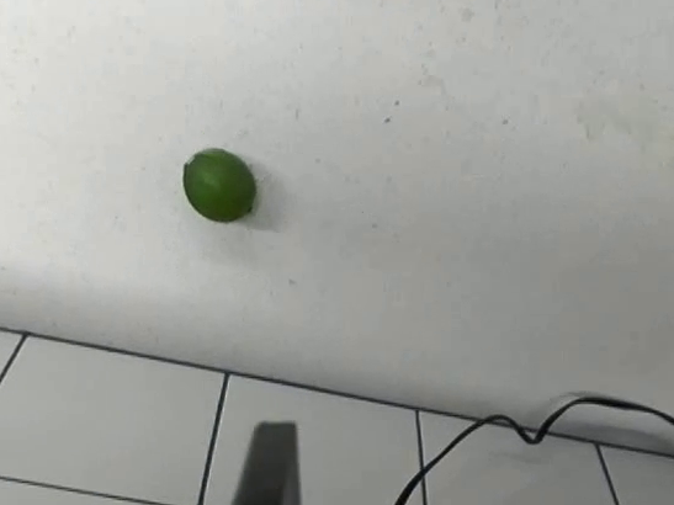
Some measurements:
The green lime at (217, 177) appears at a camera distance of 764 millimeters.
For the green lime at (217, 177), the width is 58 millimeters.
